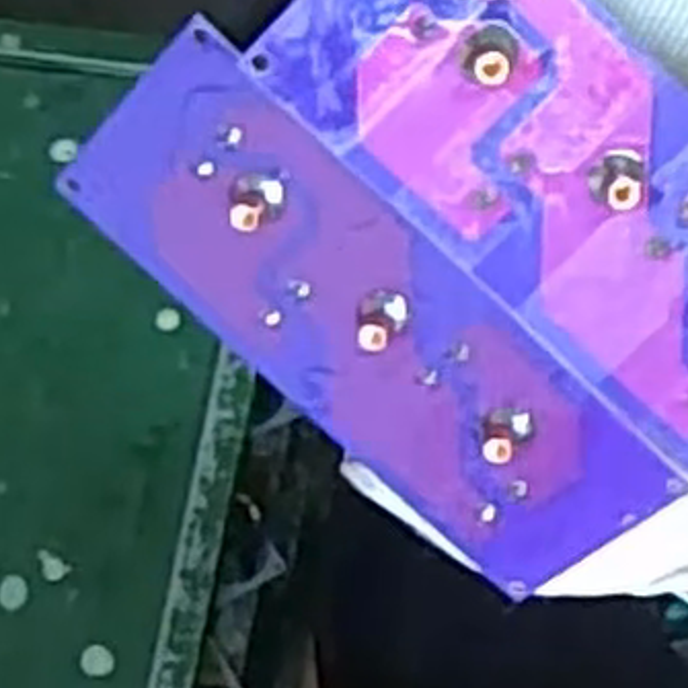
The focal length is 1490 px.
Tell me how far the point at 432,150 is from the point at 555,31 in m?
0.03

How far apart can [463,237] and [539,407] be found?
1.65 inches

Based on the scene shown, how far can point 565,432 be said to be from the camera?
30.9 centimetres

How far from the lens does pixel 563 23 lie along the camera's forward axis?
0.28m

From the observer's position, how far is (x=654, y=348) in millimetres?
303

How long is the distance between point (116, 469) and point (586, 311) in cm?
46.0

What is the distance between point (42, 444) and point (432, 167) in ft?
1.58

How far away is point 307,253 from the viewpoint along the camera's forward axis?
307 mm

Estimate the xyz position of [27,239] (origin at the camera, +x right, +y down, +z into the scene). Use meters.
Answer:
(-0.162, -0.054, 0.769)

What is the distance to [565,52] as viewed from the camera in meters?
0.28

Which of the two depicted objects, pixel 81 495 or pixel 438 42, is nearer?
pixel 438 42

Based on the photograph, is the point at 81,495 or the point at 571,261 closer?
the point at 571,261

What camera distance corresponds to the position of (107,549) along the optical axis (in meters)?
0.71

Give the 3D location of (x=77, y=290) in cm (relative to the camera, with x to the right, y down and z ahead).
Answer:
(-13.5, -2.7, 75.9)

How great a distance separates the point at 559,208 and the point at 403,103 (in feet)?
0.12

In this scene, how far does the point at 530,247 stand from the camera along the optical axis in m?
0.29

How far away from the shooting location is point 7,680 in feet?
2.27

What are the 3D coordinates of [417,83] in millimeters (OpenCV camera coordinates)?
(14, -49, 278)

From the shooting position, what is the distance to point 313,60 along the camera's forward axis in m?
0.28

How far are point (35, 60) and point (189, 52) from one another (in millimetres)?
532
